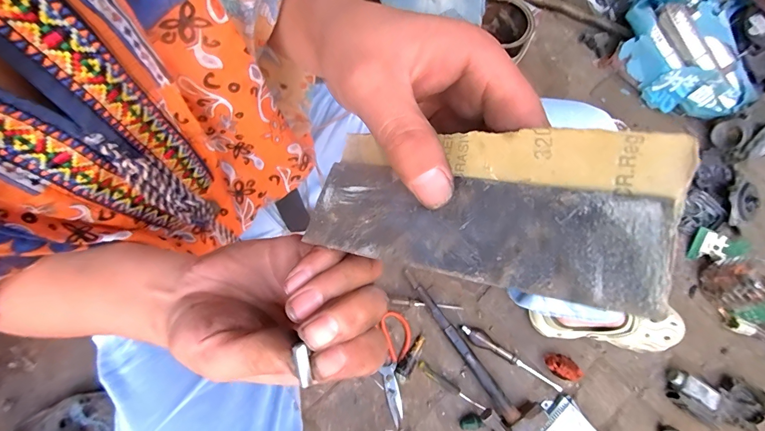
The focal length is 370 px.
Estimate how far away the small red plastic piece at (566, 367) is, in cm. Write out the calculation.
Opposite edges: (544, 356), (582, 377)
Actual size ≈ 8.0 cm
Apparent size = √((582 - 544)² + (377 - 356)²) = 43 px
Distance from the camera = focal length × actual size / apparent size = 370 × 8.0 / 43 = 68.8 cm
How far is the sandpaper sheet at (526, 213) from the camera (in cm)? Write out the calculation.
Opposite edges: (329, 173), (676, 245)
Actual size ≈ 13.7 cm
Apparent size = √((676 - 329)² + (245 - 173)²) = 354 px
Distance from the camera = focal length × actual size / apparent size = 370 × 13.7 / 354 = 14.3 cm
